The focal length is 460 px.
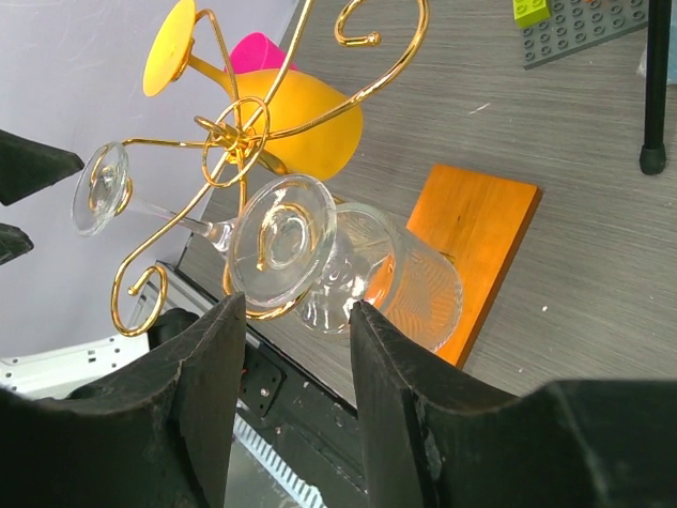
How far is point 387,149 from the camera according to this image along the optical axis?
610mm

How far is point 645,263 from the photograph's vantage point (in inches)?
16.19

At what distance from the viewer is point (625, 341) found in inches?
15.91

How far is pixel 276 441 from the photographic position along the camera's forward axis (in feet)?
1.92

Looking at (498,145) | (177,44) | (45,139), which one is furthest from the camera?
(45,139)

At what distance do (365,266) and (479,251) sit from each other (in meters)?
0.33

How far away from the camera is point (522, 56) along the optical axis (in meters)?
0.53

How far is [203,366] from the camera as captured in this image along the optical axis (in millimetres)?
90

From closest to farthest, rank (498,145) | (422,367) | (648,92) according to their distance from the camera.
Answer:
(422,367)
(648,92)
(498,145)

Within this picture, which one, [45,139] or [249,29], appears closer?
[45,139]

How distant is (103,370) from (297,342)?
0.789 feet

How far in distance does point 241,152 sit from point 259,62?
37.7 centimetres

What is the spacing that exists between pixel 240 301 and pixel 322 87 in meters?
0.29

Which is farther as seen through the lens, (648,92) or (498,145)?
(498,145)

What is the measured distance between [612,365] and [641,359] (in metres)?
0.02

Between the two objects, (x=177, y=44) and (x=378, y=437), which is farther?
(x=177, y=44)

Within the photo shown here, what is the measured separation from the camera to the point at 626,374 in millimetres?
398

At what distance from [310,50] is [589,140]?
1.546 feet

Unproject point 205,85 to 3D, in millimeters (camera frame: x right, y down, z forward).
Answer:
(-241, -306, 819)

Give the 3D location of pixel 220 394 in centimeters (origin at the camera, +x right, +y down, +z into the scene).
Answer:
(-2.8, 3.3, 10.6)

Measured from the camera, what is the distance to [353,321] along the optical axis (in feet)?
0.43

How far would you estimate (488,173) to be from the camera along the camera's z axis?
51.7 centimetres

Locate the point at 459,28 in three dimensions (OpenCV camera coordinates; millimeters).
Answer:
(151, -284, 593)
